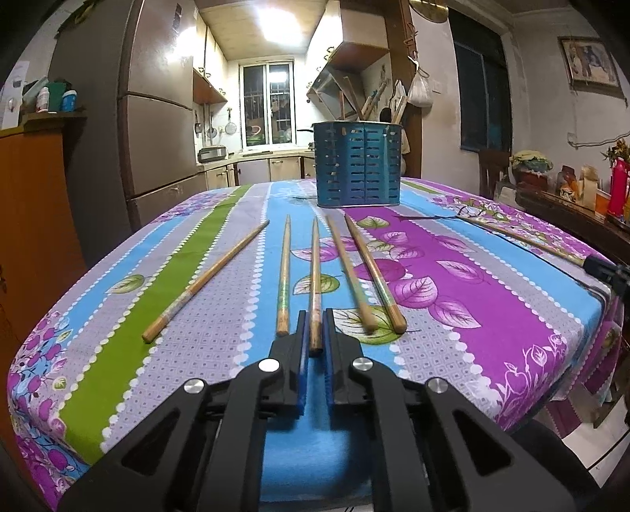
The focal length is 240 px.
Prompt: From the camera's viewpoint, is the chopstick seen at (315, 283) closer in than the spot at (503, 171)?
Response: Yes.

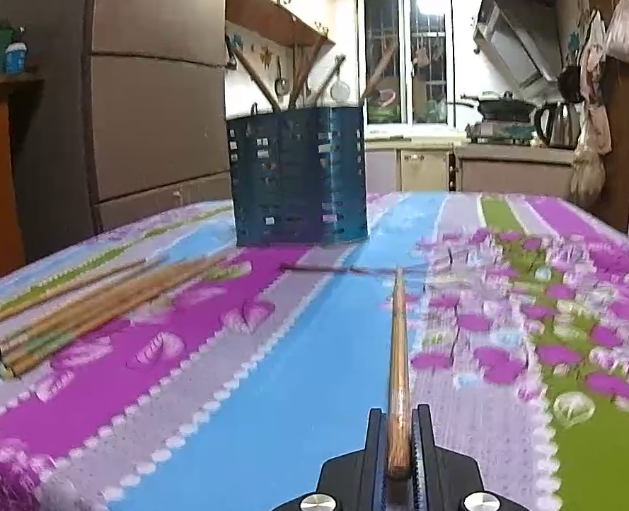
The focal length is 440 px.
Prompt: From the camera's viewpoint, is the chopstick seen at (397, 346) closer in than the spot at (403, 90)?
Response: Yes.

